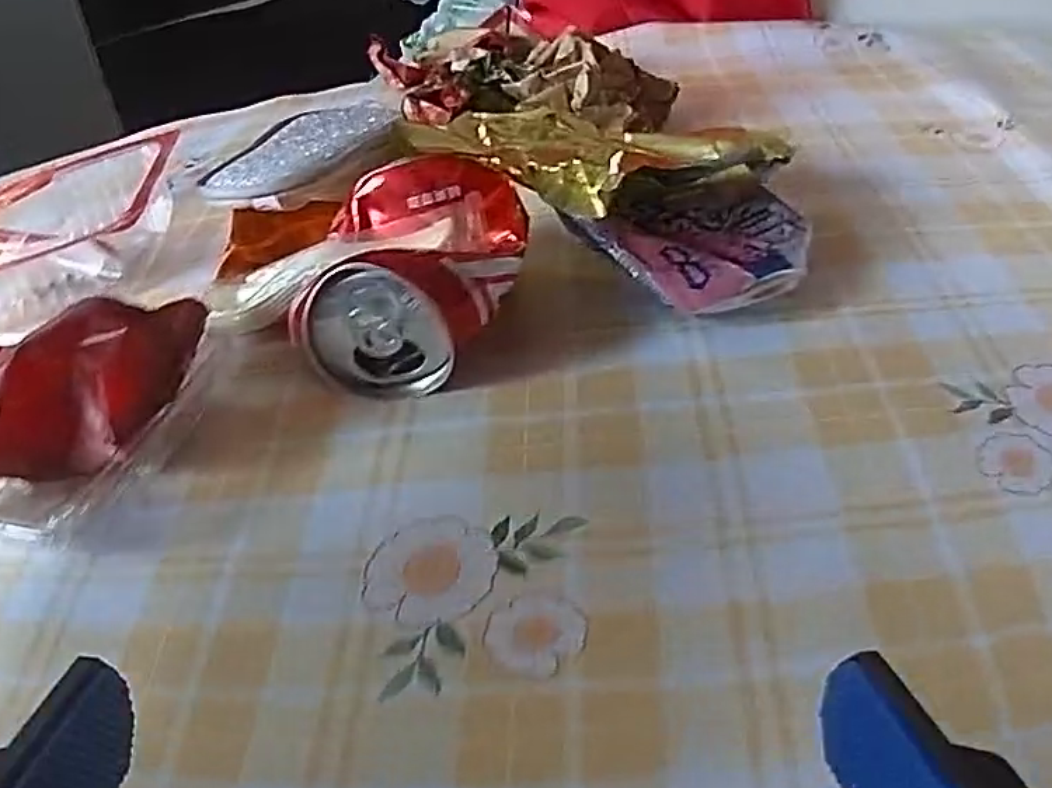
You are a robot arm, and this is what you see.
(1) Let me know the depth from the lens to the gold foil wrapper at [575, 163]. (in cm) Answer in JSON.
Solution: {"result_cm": 31}
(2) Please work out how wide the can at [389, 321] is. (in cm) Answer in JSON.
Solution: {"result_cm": 6}
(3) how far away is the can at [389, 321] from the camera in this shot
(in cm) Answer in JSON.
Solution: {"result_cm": 29}
